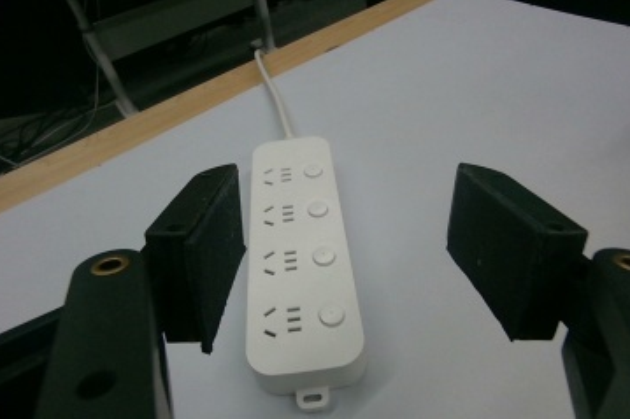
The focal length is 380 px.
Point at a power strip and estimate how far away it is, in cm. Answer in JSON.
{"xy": [304, 328], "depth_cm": 22.3}
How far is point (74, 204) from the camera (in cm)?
36.4
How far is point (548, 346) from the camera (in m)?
0.231
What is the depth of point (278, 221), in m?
0.281
